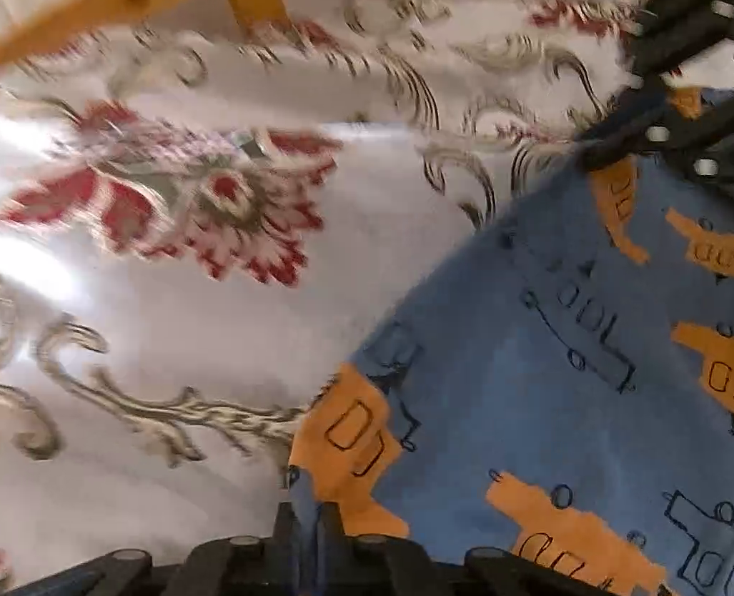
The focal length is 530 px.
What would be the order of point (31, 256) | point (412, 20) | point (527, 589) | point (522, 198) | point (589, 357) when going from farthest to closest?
point (412, 20), point (522, 198), point (589, 357), point (31, 256), point (527, 589)

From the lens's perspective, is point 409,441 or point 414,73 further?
point 414,73

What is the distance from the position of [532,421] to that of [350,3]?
1.446 ft

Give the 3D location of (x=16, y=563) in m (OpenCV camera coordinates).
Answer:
(-0.108, 0.079, 0.123)

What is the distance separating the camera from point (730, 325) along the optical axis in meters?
0.232

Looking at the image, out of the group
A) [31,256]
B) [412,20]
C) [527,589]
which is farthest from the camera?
[412,20]

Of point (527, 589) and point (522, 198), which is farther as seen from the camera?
point (522, 198)

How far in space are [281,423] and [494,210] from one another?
0.148 metres

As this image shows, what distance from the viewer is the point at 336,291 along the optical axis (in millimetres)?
230

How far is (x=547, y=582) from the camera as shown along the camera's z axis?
0.252 ft

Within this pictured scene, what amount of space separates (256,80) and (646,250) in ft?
0.810

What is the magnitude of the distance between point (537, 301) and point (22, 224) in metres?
0.231

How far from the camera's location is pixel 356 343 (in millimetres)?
227

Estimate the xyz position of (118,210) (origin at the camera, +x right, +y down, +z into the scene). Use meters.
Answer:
(-0.106, -0.041, 0.211)

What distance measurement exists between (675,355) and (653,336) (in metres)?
0.015

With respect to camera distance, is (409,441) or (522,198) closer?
(409,441)

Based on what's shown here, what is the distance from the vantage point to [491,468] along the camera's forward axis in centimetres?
18.8

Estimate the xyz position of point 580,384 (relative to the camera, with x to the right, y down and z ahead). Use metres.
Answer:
(0.095, 0.034, 0.219)

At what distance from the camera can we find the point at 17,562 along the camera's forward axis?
123 mm

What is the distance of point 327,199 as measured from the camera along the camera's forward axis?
23.3 centimetres

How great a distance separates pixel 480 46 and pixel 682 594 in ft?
1.056

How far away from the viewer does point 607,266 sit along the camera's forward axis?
10.31 inches

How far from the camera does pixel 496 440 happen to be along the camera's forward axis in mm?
194
